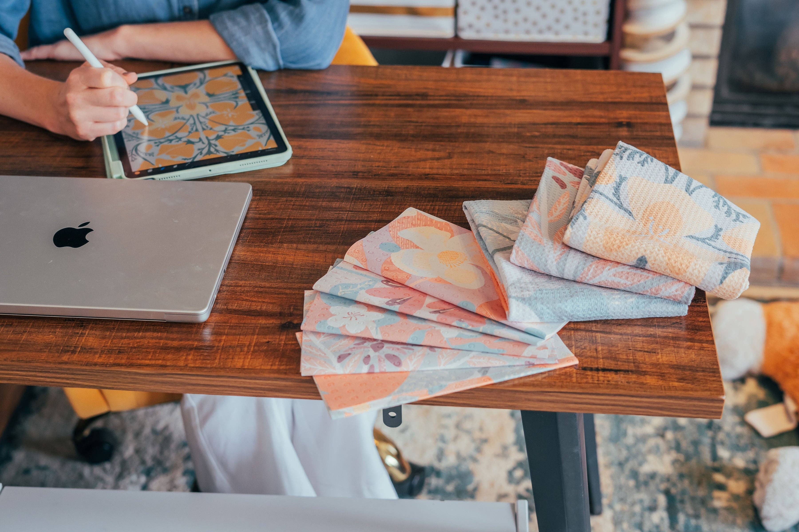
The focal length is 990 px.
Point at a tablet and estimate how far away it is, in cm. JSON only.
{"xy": [198, 125], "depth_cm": 112.7}
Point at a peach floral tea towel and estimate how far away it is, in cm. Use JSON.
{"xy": [439, 266], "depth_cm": 92.8}
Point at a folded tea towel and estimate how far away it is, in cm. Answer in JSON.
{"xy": [399, 355], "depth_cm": 86.5}
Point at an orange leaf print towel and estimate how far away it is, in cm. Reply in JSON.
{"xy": [665, 225], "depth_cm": 89.1}
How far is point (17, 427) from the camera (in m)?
1.701
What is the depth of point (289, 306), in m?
0.920
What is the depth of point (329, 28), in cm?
128.9
